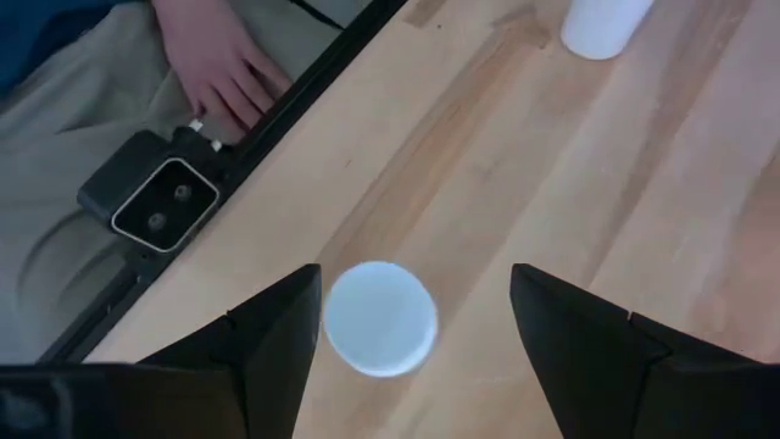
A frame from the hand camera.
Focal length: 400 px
Could you tell me whether the round white cap at column 379, row 317 would fit into a gap 3 cm wide? (Y/N)
Answer: N
How far is the round white cap at column 379, row 317 from me, looking through this camera, in centimeters?
Answer: 14.1
